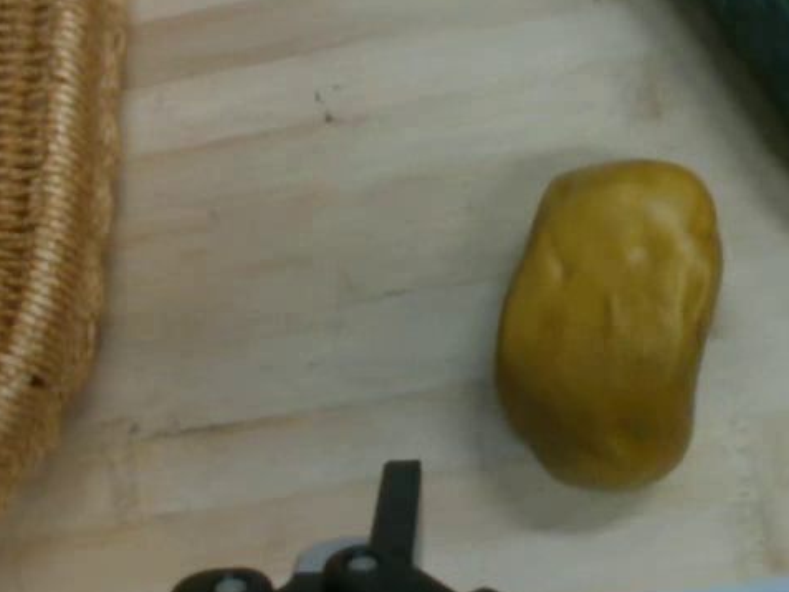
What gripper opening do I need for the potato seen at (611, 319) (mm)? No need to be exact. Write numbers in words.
fifty-four millimetres
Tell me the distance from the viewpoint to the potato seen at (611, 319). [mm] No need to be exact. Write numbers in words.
two hundred fifty-five millimetres
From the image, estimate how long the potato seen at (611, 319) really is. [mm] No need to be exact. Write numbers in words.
ninety millimetres
